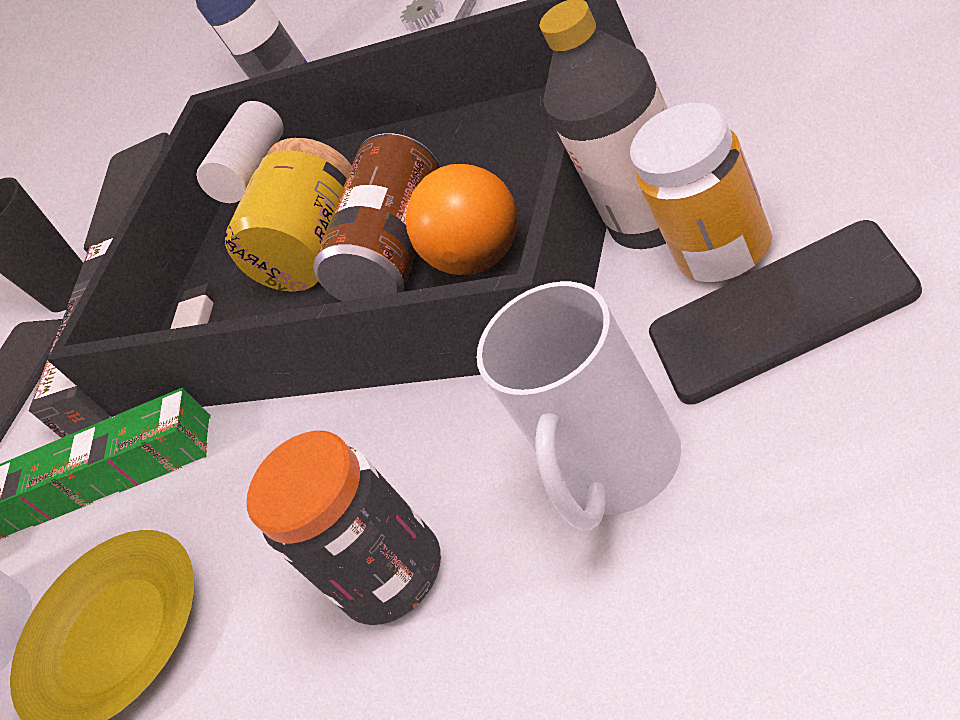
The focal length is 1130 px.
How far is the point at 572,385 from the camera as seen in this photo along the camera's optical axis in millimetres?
546

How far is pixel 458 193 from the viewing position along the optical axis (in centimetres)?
74.6

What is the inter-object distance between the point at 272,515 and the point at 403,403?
18.6 centimetres

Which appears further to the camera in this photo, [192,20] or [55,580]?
[192,20]

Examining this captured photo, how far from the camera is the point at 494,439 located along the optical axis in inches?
27.51

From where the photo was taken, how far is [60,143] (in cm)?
126.6

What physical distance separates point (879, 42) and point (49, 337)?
28.13 inches

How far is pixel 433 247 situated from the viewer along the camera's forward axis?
0.760m

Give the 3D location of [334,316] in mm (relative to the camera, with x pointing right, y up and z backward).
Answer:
(-93, 28, -722)

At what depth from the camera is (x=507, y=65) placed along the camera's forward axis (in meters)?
0.900

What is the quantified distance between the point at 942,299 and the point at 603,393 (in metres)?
0.206

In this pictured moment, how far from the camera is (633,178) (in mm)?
699

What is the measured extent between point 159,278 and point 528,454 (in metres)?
0.413

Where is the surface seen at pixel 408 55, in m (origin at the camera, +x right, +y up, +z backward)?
(-0.058, 0.245, -0.913)

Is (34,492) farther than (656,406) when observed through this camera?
Yes

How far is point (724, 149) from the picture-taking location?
633mm

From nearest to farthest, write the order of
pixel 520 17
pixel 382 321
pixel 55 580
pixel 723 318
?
pixel 723 318, pixel 382 321, pixel 55 580, pixel 520 17
